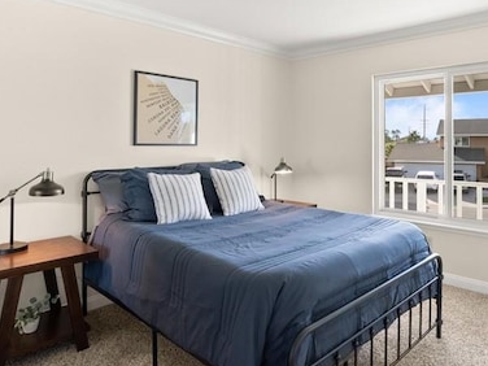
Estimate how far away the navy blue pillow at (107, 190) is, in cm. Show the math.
Endpoints: (109, 171), (109, 214)
True size ≈ 32.9 cm
Apparent size = 214 − 171 = 43 px
Focal length ≈ 390 px
Distance from the camera = focal length × true size / apparent size = 390 × 32.9 / 43 = 298.4 cm
